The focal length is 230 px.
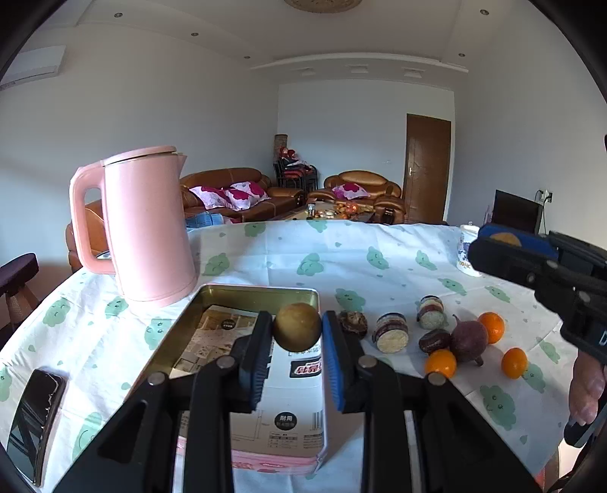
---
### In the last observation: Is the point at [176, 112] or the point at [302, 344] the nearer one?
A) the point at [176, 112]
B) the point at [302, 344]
B)

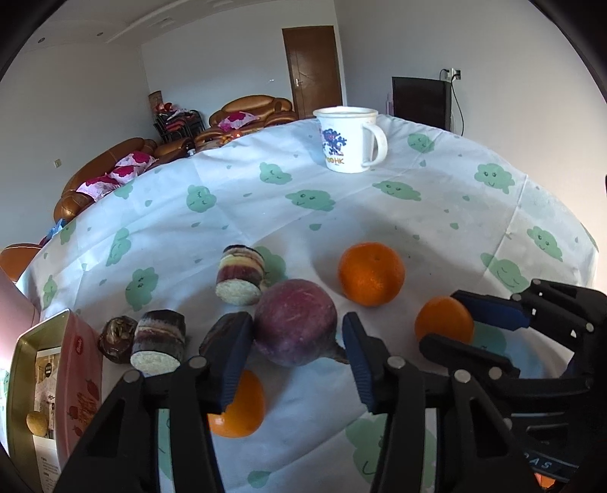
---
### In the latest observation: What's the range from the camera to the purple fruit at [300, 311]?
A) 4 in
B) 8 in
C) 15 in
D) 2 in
A)

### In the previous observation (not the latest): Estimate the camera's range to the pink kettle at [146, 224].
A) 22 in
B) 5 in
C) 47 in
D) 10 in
D)

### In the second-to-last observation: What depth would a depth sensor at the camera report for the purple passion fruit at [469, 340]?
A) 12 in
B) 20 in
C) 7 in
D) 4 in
C)

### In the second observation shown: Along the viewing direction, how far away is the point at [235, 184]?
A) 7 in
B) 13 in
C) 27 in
B)

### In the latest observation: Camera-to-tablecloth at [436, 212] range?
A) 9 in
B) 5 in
A)

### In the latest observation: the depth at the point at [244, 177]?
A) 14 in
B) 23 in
A)

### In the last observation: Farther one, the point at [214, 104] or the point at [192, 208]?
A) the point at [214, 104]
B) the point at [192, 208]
A)

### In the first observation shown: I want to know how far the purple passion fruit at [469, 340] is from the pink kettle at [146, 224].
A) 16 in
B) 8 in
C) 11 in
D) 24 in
A)

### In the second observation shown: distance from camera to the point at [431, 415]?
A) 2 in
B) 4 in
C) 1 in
B)

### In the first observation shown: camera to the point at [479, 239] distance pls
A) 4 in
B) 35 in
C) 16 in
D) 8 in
A)

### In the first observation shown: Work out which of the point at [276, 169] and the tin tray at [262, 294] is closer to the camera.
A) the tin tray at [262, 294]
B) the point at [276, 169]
A)

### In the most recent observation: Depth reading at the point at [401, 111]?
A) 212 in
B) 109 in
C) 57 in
C)

